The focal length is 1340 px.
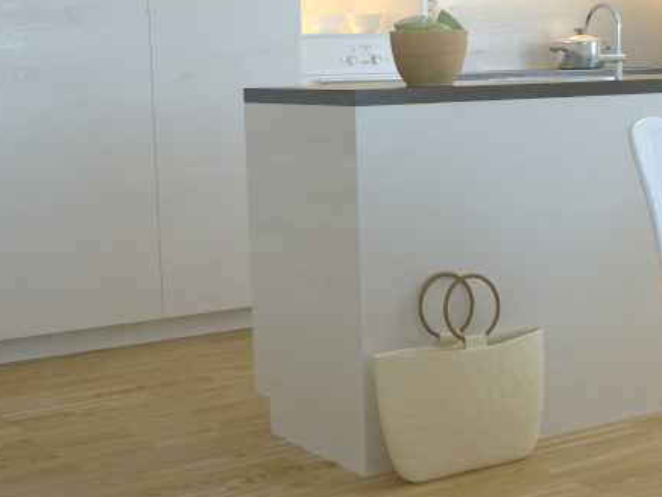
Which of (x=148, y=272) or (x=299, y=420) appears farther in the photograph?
(x=148, y=272)

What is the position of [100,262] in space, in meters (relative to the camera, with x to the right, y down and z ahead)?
(-0.81, 0.05, 4.84)

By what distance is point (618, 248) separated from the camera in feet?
12.0

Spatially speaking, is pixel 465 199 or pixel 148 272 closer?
pixel 465 199

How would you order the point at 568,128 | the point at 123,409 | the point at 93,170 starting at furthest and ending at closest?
the point at 93,170 → the point at 123,409 → the point at 568,128

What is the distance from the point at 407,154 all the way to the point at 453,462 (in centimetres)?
76

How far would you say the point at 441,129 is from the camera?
333 cm

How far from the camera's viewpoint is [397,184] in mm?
3281

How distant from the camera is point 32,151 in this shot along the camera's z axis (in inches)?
184

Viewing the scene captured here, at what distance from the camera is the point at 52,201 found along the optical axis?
15.5 ft

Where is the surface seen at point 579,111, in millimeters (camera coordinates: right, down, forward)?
(663, -365, 3541)

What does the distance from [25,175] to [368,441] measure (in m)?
1.90

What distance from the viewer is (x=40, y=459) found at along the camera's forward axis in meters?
3.61

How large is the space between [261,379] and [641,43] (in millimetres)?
3735

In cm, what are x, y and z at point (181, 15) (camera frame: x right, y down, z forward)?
(-53, -84, 488)

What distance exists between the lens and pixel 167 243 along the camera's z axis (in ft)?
16.3

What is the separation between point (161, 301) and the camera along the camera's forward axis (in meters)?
4.97

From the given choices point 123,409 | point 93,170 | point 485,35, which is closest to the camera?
point 123,409

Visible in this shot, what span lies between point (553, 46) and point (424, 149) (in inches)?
132

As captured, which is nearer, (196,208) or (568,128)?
(568,128)

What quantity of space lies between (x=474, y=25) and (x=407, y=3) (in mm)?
804

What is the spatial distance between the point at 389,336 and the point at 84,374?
1593mm

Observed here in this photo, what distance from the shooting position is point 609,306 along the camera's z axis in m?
3.67
